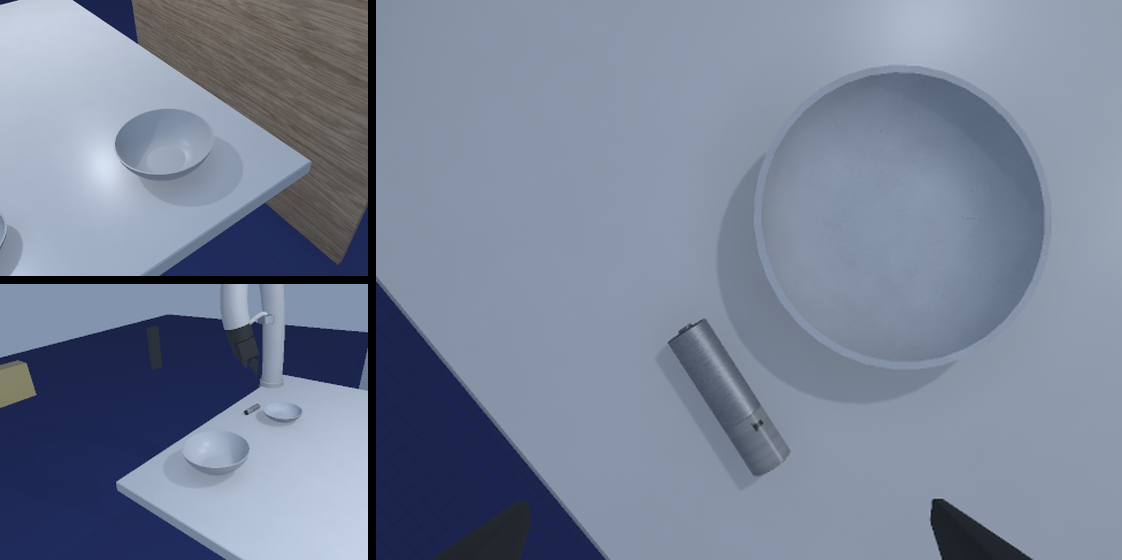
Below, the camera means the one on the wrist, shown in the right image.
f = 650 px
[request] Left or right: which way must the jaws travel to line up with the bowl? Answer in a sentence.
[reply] With the gripper as reference, the bowl sits to the right.
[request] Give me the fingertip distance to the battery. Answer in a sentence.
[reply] From the fingertips, the distance to the battery comes to 0.122 m.
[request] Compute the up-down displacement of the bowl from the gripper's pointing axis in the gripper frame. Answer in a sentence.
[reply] In the wrist view, the vertical jog that puts the tool tip in line with the bowl is 0.033 m up.
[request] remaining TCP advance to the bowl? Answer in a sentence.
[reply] Looking down the gripper's axis, the fingertips are behind the bowl by 0.159 m.
